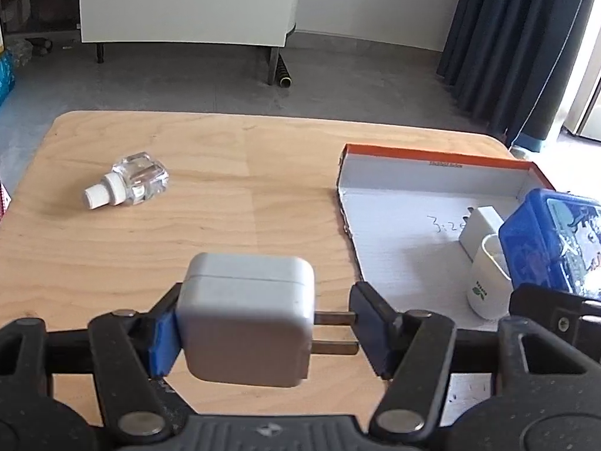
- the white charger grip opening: 38 millimetres.
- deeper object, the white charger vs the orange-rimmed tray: The orange-rimmed tray.
